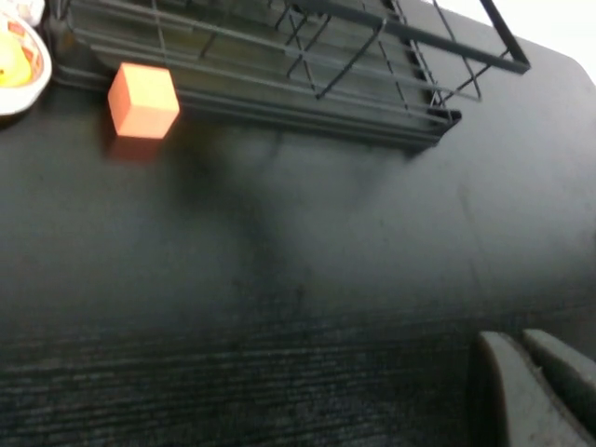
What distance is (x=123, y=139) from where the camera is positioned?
429 millimetres

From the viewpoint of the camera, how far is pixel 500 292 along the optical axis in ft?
1.886

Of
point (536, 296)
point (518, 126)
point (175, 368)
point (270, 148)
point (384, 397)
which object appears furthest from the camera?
point (518, 126)

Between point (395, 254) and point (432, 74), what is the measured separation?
0.330m

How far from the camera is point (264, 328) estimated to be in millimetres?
406

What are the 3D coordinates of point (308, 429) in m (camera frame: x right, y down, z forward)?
(0.009, 0.135, 0.383)

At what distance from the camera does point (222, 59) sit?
519 mm

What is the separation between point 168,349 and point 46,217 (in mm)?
116

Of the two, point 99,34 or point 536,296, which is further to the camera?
point 536,296

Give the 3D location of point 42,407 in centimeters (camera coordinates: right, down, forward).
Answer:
(-13.7, 9.5, 30.7)

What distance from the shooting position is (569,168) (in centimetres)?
81.3

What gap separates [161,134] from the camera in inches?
17.43

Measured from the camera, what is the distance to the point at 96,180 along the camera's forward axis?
0.397 meters

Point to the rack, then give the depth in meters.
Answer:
(280, 65), 0.561 meters

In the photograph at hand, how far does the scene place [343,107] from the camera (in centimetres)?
58.0

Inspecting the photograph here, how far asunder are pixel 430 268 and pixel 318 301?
0.146 meters

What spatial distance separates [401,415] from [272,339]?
0.390ft

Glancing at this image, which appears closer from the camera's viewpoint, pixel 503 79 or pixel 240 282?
pixel 240 282
